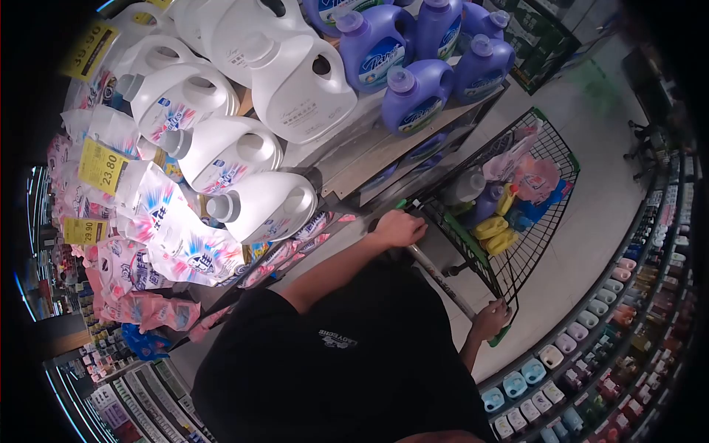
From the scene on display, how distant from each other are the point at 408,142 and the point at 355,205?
441mm

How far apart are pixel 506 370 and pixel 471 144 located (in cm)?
179.2

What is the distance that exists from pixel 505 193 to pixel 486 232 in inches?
7.37

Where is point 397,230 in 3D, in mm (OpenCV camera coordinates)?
(84, -11, 530)

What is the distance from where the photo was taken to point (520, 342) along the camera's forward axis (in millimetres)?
1342

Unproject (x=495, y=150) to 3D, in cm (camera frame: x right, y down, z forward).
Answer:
(55.9, -35.1, 78.2)

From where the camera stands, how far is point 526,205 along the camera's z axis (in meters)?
0.781

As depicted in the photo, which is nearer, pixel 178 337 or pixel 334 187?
pixel 334 187

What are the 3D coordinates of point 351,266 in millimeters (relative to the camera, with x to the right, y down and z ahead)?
(-21, 67, 484)

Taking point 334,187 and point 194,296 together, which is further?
point 194,296

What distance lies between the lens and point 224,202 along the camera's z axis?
1.254 feet

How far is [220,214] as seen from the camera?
37.8cm

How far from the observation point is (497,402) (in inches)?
44.10

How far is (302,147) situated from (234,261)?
1.249 ft

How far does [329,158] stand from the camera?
0.682 meters

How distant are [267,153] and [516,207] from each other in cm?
95.7

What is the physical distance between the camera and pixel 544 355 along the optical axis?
1.167 metres

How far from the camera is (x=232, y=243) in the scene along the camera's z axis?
54.7 cm

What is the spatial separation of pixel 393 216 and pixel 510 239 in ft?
2.000

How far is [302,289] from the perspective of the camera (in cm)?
41.0
